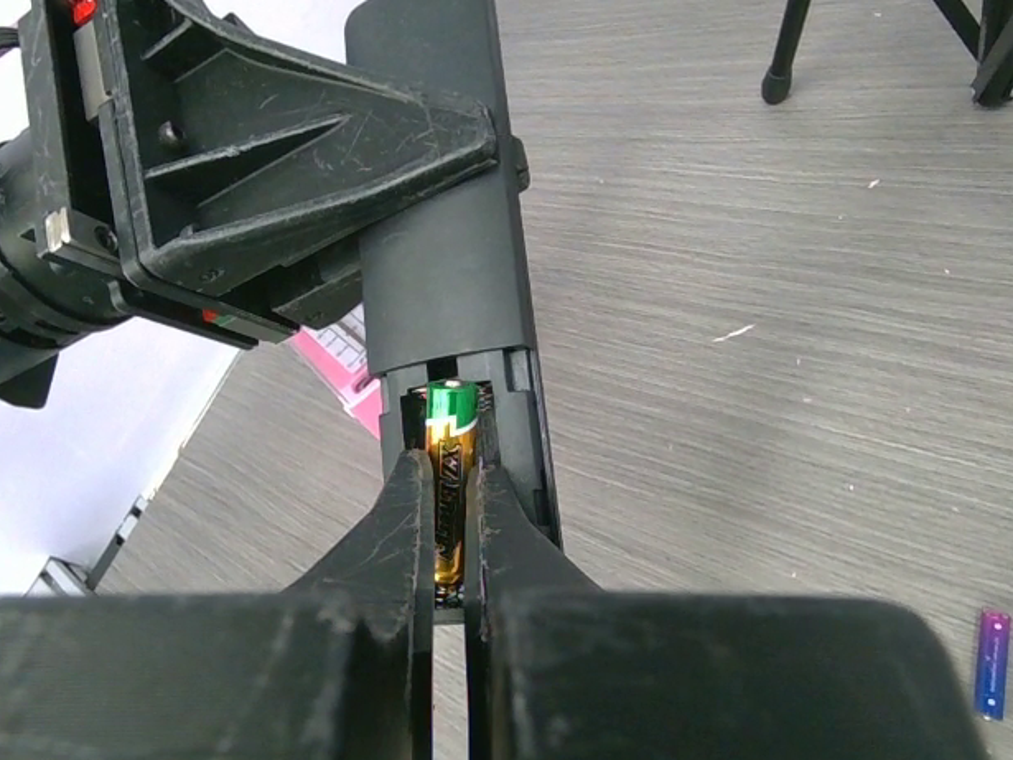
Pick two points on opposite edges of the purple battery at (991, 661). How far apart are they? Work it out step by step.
True size ≈ 4.4 cm
Edges: (987, 719), (996, 612)
Apparent size = sqrt((996 - 987)^2 + (719 - 612)^2) = 107 px
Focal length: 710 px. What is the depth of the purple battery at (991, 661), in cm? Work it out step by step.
Distance from the camera = focal length * true size / apparent size = 710 * 4.4 / 107 = 29.2 cm
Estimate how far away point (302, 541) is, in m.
0.53
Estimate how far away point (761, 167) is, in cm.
47.3
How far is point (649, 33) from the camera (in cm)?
58.9
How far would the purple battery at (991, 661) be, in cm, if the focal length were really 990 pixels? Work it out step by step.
Distance from the camera = focal length * true size / apparent size = 990 * 4.4 / 107 = 40.7 cm
